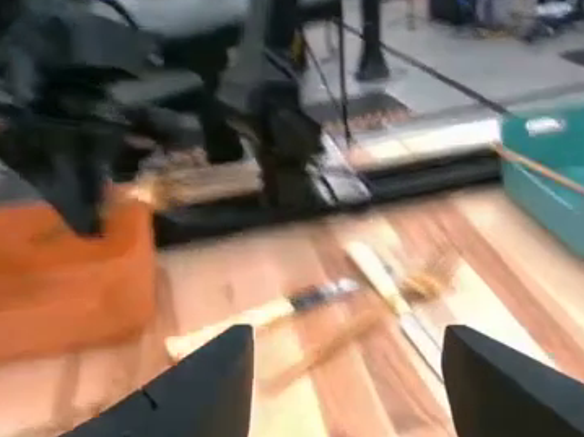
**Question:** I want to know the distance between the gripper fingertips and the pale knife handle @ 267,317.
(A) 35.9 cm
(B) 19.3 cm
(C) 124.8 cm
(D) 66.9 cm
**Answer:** (A) 35.9 cm

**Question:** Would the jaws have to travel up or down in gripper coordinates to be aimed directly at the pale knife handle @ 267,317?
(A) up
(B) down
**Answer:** (B) down

